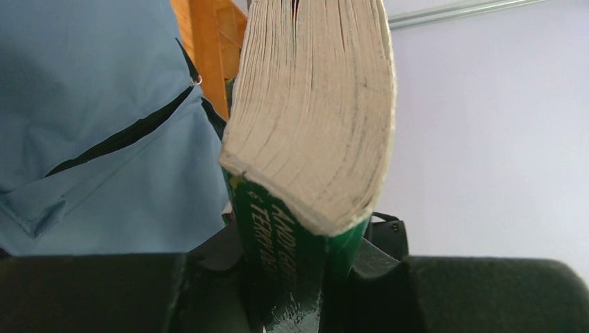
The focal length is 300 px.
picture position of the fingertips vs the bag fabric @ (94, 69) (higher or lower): lower
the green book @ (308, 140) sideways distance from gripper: right 0.3cm
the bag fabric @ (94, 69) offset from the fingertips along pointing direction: 11.8cm
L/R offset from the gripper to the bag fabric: left 15.7cm
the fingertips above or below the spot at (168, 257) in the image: above
